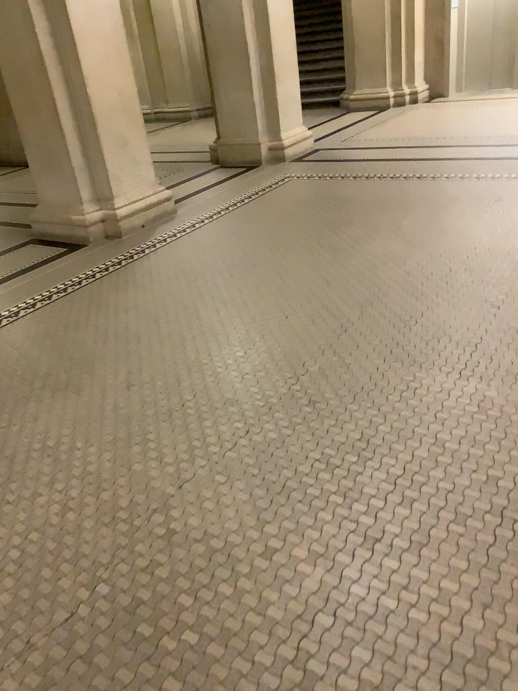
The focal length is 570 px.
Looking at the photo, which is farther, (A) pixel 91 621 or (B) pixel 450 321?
(B) pixel 450 321

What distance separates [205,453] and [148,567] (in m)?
0.51

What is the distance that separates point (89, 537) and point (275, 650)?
0.71 meters

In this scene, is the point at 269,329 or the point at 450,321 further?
the point at 269,329

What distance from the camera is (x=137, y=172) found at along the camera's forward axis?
16.1ft

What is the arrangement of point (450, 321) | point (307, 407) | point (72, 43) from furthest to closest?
point (72, 43)
point (450, 321)
point (307, 407)

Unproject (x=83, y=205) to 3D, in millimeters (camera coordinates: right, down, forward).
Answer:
(-1444, -1101, 4734)

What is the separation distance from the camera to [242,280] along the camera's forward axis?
11.7 feet

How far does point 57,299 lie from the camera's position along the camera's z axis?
3711 mm

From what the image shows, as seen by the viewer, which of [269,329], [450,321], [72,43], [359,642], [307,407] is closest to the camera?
[359,642]

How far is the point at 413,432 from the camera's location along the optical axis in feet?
6.70

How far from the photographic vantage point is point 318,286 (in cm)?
334

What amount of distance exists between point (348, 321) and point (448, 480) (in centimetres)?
122

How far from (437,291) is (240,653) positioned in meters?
2.19

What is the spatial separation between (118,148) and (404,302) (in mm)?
2870

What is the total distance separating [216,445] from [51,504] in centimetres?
60

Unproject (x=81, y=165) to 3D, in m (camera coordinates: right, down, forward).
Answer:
(-1.42, -1.39, 4.59)

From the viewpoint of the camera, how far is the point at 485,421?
2.03 m

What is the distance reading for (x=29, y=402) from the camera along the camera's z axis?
2.59m

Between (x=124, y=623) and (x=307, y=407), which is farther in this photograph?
(x=307, y=407)

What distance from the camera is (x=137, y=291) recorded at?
364cm

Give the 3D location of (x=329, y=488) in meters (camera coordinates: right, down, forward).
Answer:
(0.23, 0.49, 1.84)

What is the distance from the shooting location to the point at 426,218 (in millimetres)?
4195
